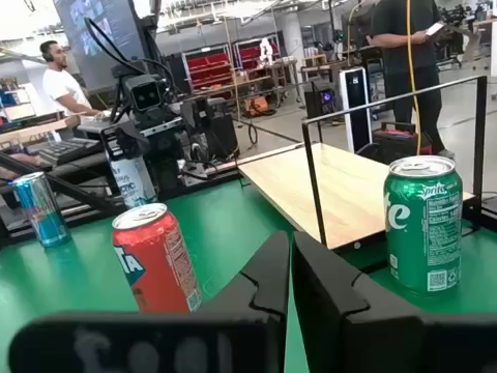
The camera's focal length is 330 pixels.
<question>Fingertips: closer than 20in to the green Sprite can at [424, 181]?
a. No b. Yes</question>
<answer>b.</answer>
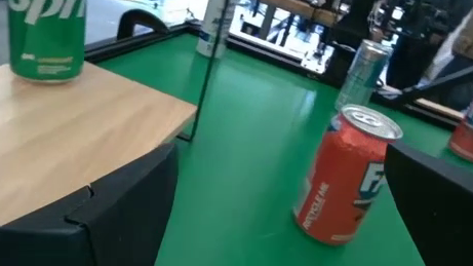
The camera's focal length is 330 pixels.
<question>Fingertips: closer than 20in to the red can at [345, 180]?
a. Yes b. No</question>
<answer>a.</answer>
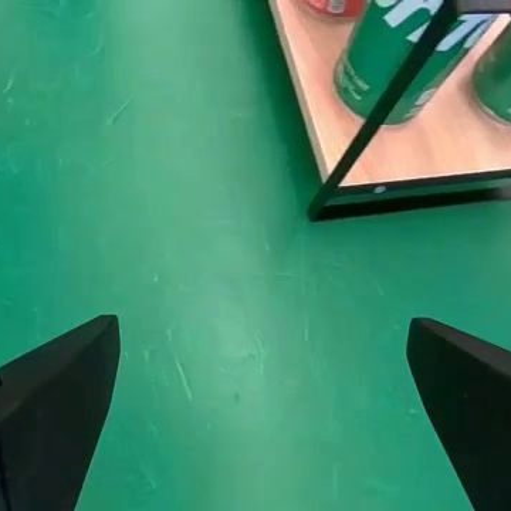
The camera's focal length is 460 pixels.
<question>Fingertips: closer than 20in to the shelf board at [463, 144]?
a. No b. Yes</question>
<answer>b.</answer>
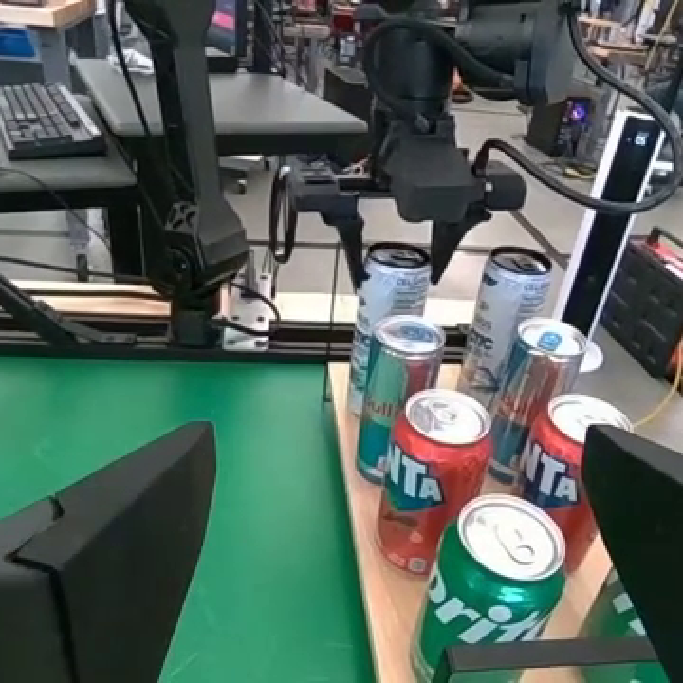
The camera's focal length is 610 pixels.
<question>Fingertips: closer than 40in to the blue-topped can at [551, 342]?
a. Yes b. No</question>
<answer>a.</answer>
